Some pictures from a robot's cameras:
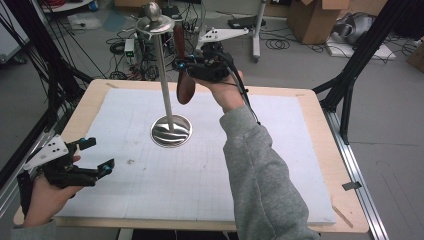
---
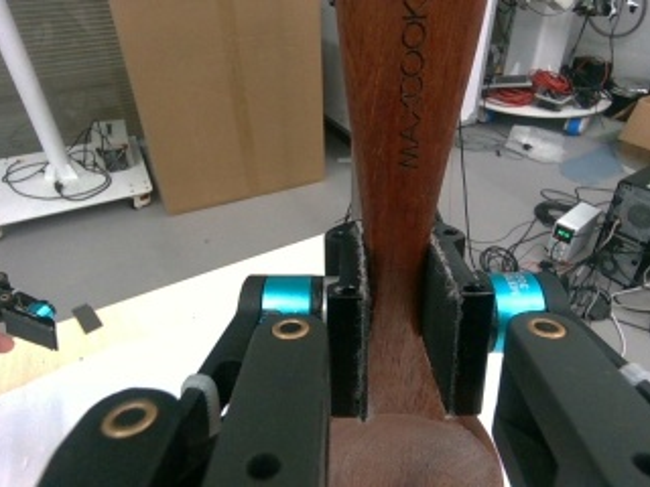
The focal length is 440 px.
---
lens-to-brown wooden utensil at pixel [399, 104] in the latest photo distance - 7 cm
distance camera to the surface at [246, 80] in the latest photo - 172 cm
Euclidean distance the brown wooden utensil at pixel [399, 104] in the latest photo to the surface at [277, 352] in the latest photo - 4 cm
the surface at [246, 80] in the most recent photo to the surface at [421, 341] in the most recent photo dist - 177 cm
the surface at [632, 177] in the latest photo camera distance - 135 cm
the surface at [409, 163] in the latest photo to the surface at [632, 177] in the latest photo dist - 161 cm
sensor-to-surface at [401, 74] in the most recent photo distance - 7 cm
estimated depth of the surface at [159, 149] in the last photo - 174 cm
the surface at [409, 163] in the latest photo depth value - 8 cm
